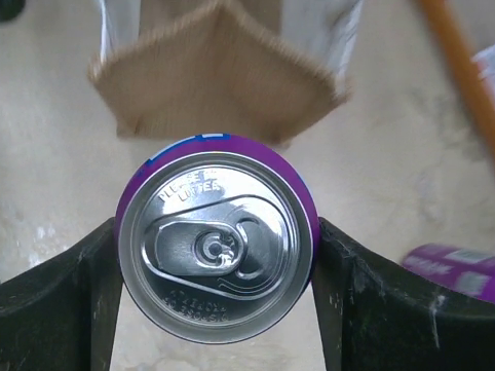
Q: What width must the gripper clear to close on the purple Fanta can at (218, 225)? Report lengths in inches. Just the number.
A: 2.3
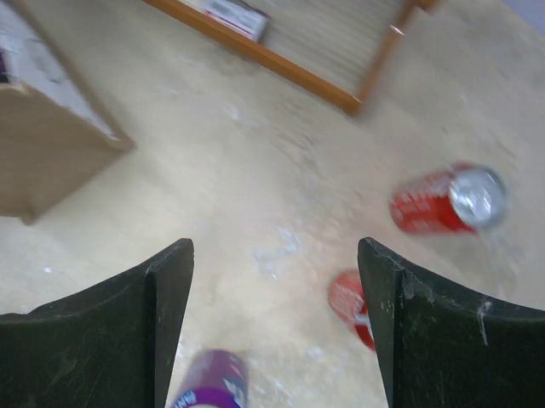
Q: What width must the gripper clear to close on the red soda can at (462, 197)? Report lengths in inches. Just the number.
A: 2.3
